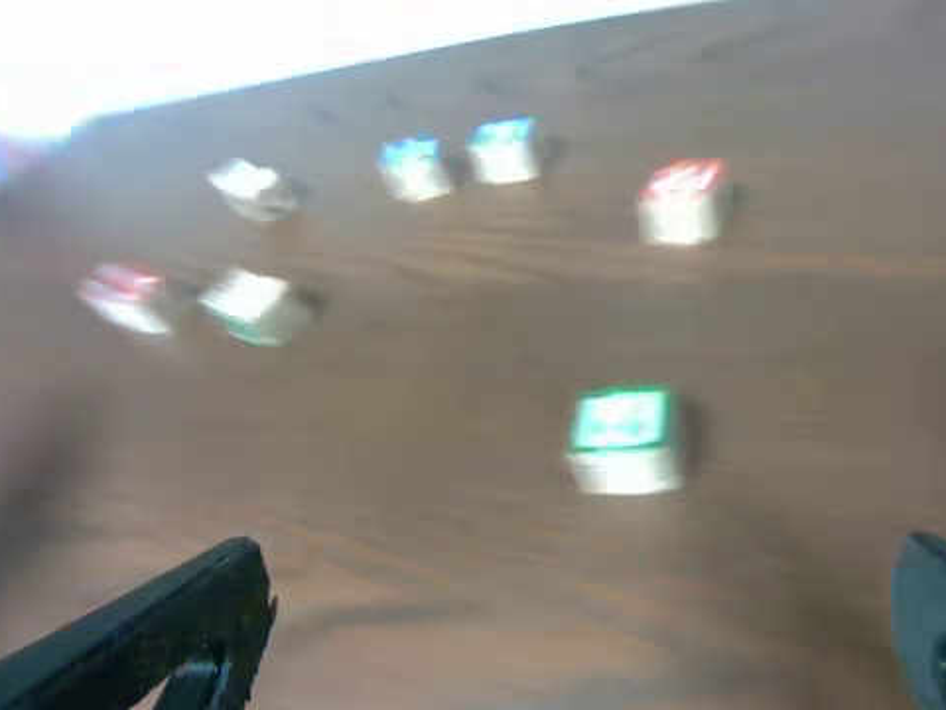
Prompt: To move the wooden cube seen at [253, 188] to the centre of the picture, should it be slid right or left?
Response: Right.

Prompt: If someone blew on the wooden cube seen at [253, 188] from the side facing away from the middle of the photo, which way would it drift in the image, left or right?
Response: Right.

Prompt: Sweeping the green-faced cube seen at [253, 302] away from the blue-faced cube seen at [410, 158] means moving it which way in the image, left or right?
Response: Left.

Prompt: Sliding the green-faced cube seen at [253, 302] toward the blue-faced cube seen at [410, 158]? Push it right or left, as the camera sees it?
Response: Right.

